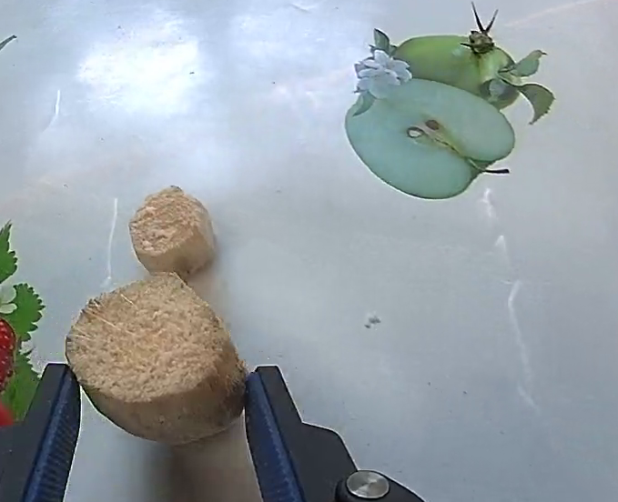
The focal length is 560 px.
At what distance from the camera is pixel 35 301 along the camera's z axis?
0.536 feet

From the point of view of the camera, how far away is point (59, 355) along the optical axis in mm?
152

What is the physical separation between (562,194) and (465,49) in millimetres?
79

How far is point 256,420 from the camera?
0.109 metres

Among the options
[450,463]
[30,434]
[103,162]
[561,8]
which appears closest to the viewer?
[30,434]

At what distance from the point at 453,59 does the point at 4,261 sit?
0.189 m

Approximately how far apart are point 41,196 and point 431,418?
15.4 cm

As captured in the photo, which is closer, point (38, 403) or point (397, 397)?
point (38, 403)

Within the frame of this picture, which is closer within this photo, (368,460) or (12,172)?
(368,460)

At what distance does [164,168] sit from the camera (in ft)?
0.628

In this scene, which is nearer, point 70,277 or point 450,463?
point 450,463

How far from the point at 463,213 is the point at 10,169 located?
0.561 feet

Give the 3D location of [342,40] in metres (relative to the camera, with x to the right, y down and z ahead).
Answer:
(0.017, -0.088, 0.226)

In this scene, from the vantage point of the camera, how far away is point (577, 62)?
209mm

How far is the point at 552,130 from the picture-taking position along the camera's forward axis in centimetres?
18.8

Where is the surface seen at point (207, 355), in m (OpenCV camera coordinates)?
(-0.020, 0.021, 0.112)

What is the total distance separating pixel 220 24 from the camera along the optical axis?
0.243 meters

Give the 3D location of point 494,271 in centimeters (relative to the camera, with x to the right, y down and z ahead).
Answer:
(5.5, 0.6, 15.8)

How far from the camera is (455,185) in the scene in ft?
0.580

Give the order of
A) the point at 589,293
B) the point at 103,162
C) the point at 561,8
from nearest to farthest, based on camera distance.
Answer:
the point at 589,293
the point at 103,162
the point at 561,8

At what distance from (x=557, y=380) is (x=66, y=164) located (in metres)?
0.184

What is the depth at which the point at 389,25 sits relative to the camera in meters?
0.230

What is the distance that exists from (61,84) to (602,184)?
0.749ft
